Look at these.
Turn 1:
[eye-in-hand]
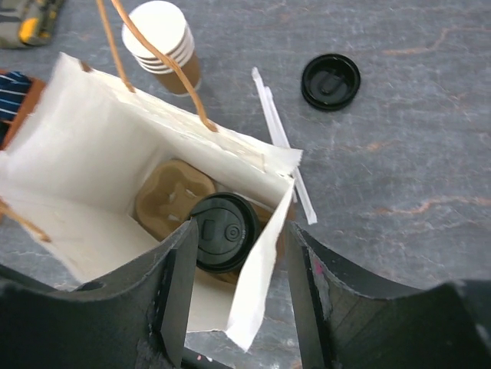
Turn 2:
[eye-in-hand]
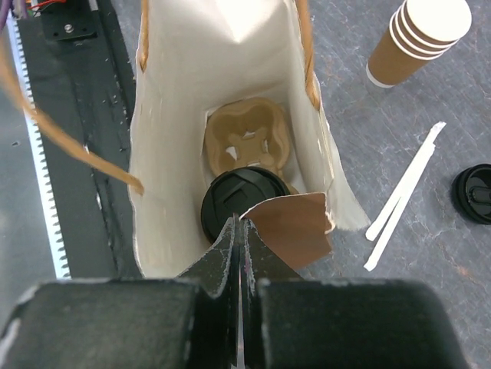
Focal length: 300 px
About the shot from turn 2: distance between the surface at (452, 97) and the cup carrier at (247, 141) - 384 millimetres
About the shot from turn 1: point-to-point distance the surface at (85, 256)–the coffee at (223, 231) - 133 millimetres
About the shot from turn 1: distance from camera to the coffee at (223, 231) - 315 millimetres
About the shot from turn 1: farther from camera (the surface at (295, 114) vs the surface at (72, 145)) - the surface at (295, 114)
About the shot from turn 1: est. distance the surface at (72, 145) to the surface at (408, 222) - 430 millimetres
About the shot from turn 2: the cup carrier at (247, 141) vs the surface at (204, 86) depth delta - 74 millimetres
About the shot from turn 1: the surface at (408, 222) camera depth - 426 millimetres
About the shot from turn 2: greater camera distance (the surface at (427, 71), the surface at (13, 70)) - the surface at (427, 71)
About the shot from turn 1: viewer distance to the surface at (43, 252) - 489 millimetres
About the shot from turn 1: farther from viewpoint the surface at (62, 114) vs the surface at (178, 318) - the surface at (62, 114)
